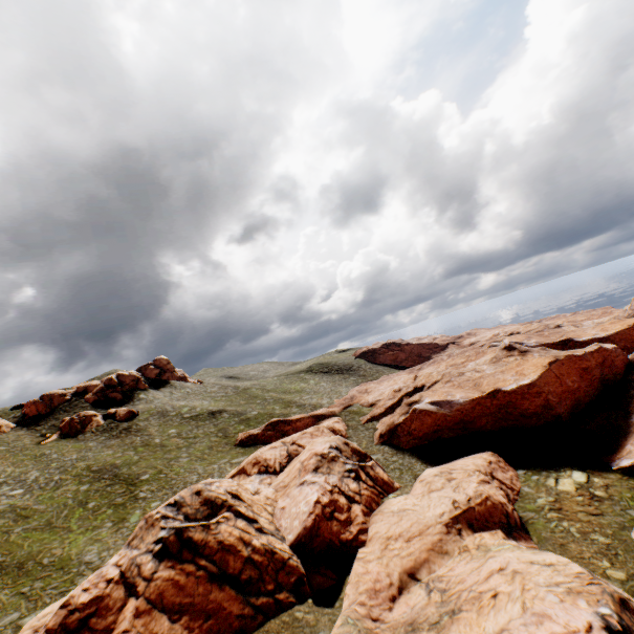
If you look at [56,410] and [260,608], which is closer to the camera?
[260,608]

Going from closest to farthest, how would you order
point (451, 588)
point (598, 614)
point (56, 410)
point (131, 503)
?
point (598, 614), point (451, 588), point (131, 503), point (56, 410)

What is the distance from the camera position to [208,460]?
157 ft

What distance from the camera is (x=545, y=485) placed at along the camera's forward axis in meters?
35.2

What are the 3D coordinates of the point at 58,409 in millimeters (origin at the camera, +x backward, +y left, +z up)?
(-66495, 51681, -18617)

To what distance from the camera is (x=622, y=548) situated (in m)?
26.4

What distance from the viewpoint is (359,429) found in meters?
54.1

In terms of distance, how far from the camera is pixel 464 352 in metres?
76.3

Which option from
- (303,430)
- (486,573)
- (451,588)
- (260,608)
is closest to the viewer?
(486,573)

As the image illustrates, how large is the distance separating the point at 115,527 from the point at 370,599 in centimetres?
2705

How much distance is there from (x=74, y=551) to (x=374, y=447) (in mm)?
35214

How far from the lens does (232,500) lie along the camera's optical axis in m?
30.0

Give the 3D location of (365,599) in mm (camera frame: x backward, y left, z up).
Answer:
(-23497, -3373, -19902)

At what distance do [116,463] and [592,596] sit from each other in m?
53.0

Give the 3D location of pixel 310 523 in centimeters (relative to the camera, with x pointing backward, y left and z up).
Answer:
(-2811, 53, -1741)

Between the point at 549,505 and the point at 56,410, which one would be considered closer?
the point at 549,505

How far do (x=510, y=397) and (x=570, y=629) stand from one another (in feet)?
110

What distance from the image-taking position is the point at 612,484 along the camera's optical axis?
111 ft

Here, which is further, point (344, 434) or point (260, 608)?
point (344, 434)

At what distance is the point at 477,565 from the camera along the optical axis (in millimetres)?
22765

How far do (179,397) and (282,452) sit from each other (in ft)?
129

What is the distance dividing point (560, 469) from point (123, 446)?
60010 millimetres

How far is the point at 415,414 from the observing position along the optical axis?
151 feet
